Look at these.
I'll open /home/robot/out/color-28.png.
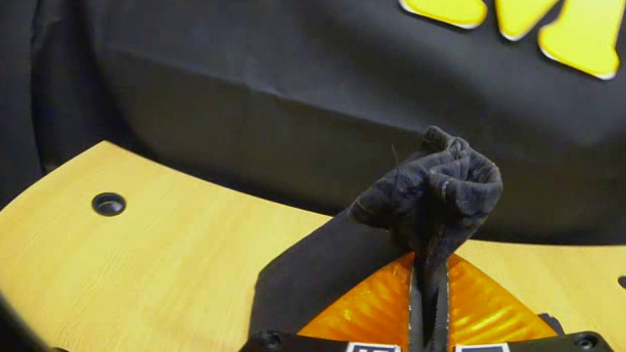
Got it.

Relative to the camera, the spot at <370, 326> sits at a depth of 87 millimetres.
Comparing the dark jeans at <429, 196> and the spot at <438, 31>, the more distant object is the spot at <438, 31>.
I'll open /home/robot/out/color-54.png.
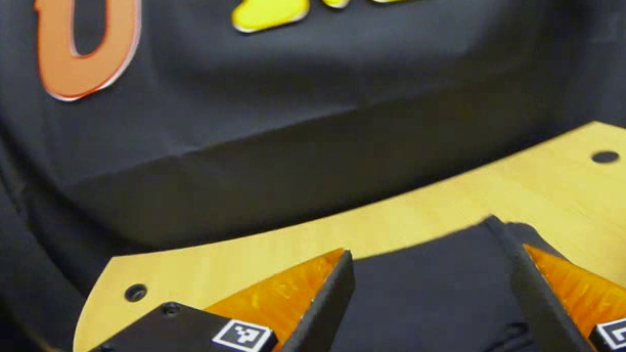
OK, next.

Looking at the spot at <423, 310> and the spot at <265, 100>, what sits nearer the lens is the spot at <423, 310>.
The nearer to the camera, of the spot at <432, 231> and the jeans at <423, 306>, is the jeans at <423, 306>.
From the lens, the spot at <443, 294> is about 301 millimetres away.
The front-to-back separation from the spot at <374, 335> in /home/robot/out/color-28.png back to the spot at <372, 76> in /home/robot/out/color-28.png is 309 millimetres.
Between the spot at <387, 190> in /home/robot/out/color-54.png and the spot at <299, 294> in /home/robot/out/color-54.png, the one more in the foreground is the spot at <299, 294> in /home/robot/out/color-54.png.
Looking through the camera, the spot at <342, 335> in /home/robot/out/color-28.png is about 84 millimetres away.
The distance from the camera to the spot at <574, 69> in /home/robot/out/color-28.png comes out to 318 millimetres.
